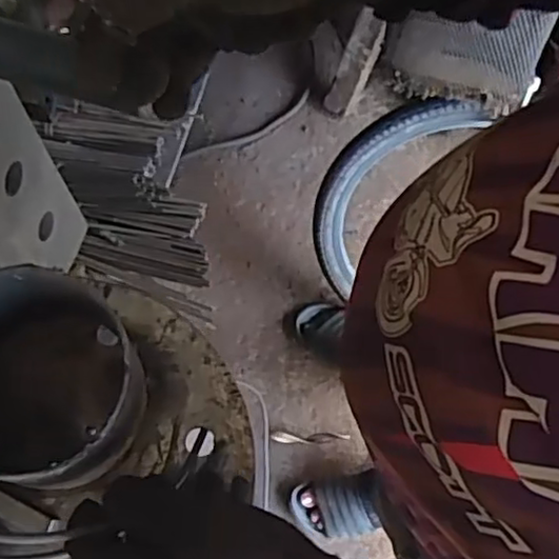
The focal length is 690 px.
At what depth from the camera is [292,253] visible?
1.386 metres

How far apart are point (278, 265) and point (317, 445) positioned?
14.27 inches

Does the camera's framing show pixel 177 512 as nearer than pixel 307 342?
Yes

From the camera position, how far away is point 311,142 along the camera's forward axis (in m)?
1.467

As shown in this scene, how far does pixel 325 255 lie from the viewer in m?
1.226

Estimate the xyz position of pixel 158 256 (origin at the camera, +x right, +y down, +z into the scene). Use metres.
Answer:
(-0.162, -0.029, 0.911)

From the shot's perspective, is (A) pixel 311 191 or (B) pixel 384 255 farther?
(A) pixel 311 191

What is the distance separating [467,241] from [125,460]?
9.48 inches

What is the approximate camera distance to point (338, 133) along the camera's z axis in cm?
148.3

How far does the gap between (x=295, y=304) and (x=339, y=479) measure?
1.159ft

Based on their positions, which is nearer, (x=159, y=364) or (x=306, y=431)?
(x=159, y=364)

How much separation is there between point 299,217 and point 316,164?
0.127 meters

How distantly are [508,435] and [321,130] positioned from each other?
1.275 metres

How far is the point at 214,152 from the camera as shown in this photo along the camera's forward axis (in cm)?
143.1

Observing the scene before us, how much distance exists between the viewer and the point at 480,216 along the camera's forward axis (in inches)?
11.28

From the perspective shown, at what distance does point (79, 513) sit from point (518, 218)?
0.257 metres

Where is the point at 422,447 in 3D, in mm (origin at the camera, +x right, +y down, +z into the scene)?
(63, 76, 307)

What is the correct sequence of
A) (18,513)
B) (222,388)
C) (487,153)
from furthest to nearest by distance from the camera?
(222,388)
(18,513)
(487,153)

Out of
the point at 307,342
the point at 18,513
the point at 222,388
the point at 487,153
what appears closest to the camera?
the point at 487,153

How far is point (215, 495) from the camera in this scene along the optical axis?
0.346m

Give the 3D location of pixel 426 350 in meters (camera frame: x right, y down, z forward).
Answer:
(0.062, 0.030, 0.293)

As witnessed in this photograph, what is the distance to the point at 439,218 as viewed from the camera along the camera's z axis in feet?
1.002

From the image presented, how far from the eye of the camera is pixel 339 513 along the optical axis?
1.158m
